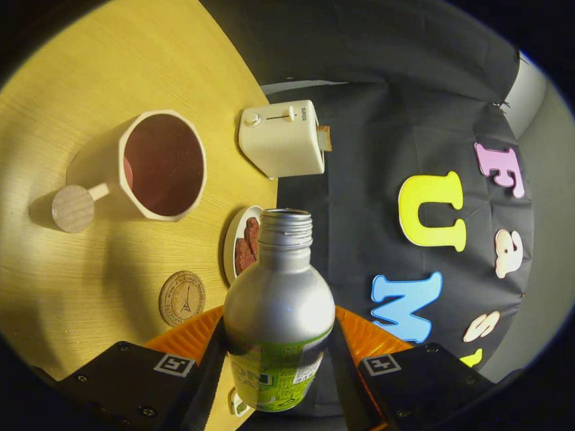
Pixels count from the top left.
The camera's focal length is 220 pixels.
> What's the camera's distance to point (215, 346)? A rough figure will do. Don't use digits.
nine centimetres
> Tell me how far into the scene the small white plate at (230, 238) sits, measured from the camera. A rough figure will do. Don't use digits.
thirty-five centimetres
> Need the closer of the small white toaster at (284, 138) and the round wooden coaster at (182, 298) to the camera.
the round wooden coaster
